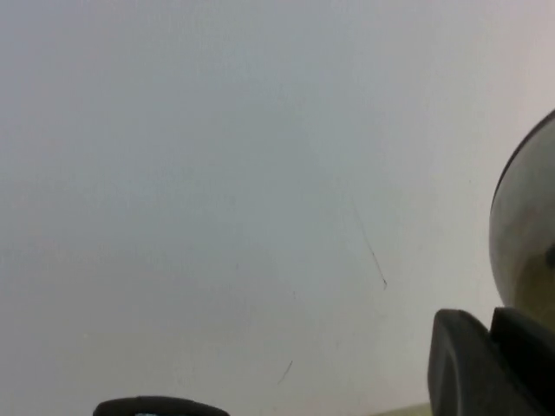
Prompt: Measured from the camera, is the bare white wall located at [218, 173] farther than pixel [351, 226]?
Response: Nope.

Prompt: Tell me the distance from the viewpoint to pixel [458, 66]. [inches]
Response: Maybe 17.4 in.

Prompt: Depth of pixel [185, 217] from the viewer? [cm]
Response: It's about 41.2 cm away.

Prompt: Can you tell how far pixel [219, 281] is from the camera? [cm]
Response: It's 45.7 cm away.

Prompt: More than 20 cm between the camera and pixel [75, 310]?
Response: Yep.

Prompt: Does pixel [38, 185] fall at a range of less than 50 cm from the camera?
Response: Yep.

